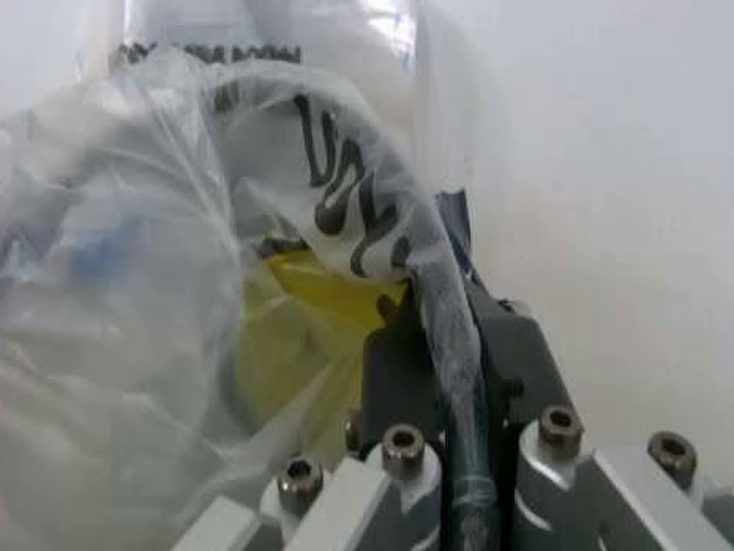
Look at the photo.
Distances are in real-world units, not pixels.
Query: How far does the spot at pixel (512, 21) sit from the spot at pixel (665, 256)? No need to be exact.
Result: Estimated: 166 mm.
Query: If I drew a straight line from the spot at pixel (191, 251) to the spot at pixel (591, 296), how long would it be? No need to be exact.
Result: roughly 315 mm
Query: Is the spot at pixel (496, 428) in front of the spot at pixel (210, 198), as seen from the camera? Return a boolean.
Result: True
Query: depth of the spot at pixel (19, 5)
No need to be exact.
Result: Roughly 419 mm from the viewpoint.
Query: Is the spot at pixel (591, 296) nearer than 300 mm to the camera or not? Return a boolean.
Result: False
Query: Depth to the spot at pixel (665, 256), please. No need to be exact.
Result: Looks like 358 mm.
